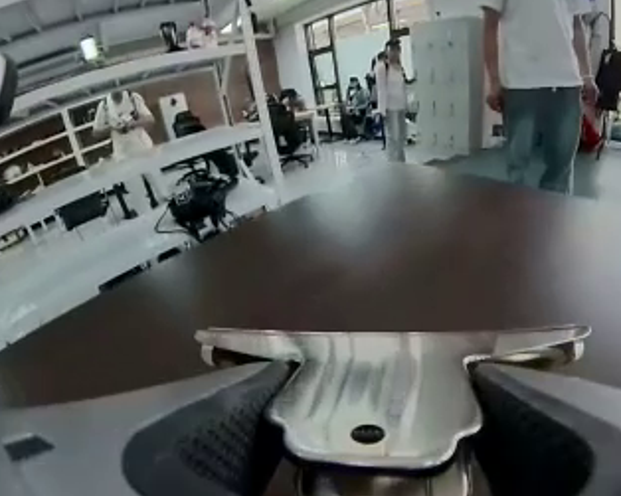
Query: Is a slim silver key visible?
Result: No
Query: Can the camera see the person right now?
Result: Yes
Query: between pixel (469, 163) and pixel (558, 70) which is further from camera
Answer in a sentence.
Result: Of pixel (469, 163) and pixel (558, 70), the one sitting further away is pixel (469, 163).
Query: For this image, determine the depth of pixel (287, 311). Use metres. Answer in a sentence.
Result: From the lens, pixel (287, 311) is about 0.259 metres away.
